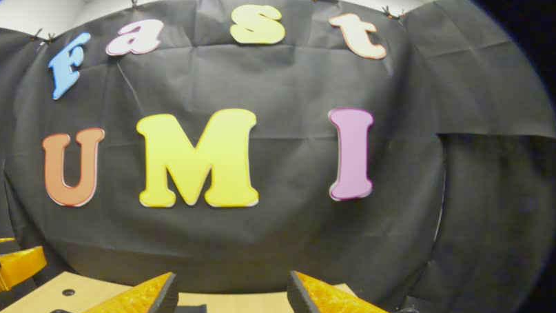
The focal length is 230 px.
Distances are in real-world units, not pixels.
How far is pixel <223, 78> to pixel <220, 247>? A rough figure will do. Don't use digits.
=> fifty-eight centimetres
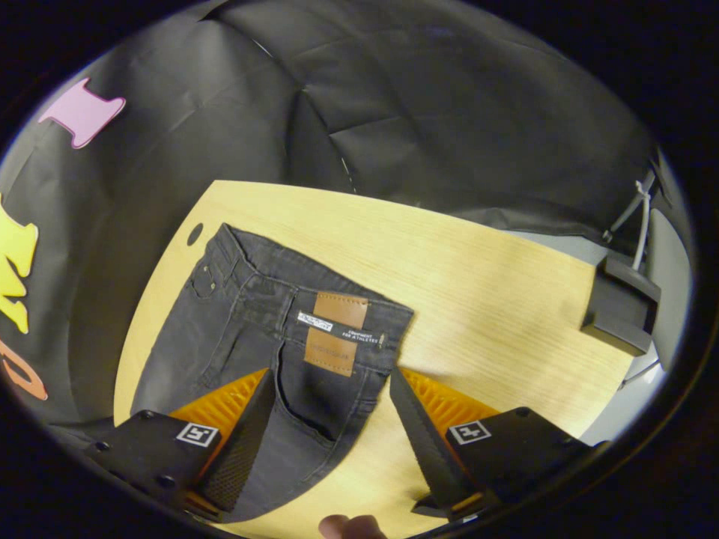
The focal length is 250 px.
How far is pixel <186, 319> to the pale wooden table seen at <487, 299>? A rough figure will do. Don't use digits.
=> thirty-six centimetres
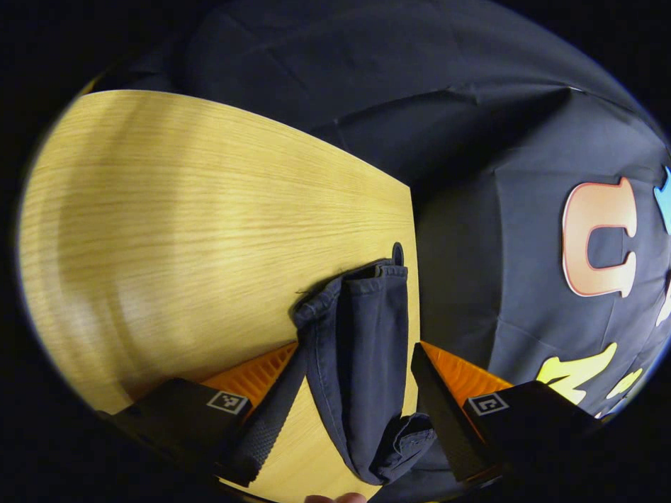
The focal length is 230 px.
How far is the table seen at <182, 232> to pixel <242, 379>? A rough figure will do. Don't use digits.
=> eight centimetres
